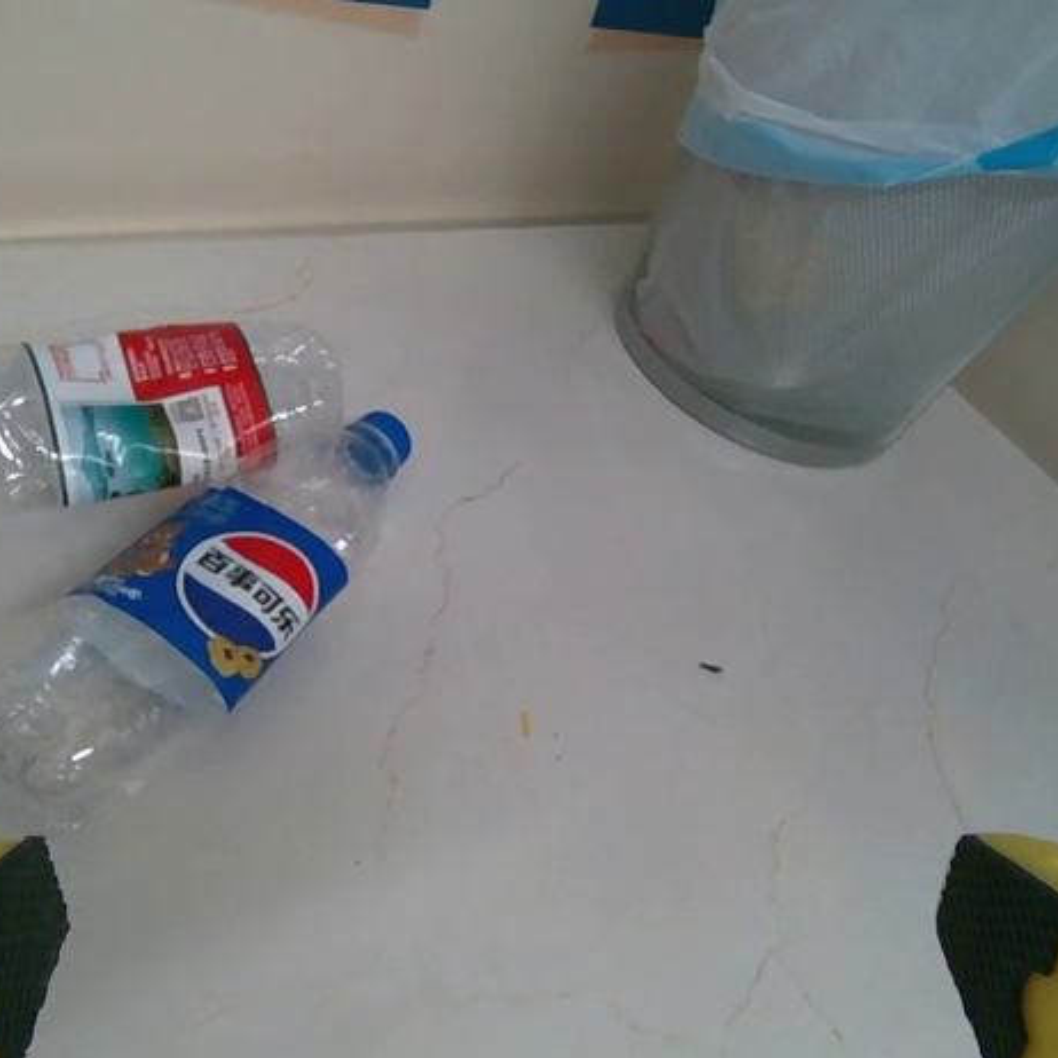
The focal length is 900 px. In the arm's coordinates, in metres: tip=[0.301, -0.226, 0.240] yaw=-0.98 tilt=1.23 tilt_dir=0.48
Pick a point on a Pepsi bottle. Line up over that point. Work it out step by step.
Pepsi bottle: at (161, 642)
Spot straight below the gripper: below the image
Gap right in the image: about -0.061 m
Gap up in the image: about 0.146 m
Image right, in the arm's axes = (cos(yaw), sin(yaw)) = (cos(-0.98), sin(-0.98)) = (0.557, -0.830)
Image up, in the arm's axes = (-sin(yaw), cos(yaw)) = (0.830, 0.557)
Move = gap right * image right + gap up * image up = -0.061 * (0.557, -0.830) + 0.146 * (0.830, 0.557) = (0.087, 0.132) m
Goal = tip + move = (0.301, -0.226) + (0.087, 0.132) = (0.388, -0.094) m
Length of the move = sqrt(0.087^2 + 0.132^2) = 0.158 m
Lined up before the move (within 0.02 m)? 0.158 >= 0.02, so no
